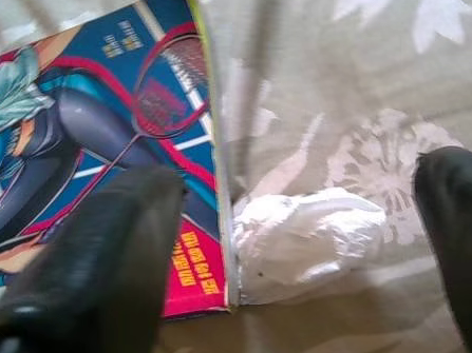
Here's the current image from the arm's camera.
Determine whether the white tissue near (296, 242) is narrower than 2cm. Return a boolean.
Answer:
false
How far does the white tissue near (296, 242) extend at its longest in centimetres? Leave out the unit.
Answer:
5.6
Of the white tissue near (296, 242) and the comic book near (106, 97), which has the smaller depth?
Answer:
white tissue
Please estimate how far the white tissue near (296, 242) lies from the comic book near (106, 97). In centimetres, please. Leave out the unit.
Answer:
11.2
